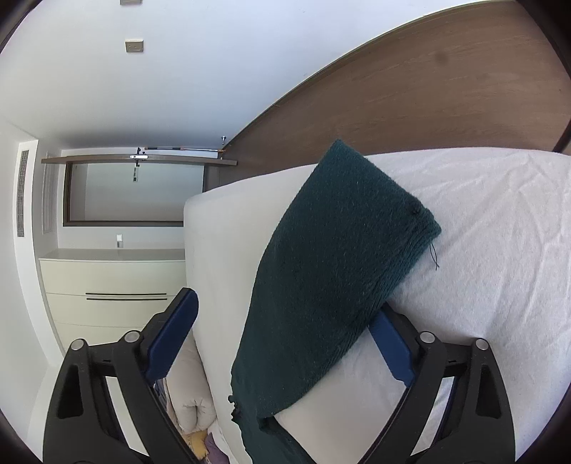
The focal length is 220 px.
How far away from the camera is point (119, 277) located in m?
1.982

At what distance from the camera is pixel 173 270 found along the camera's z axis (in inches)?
90.78

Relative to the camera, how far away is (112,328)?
188.3cm
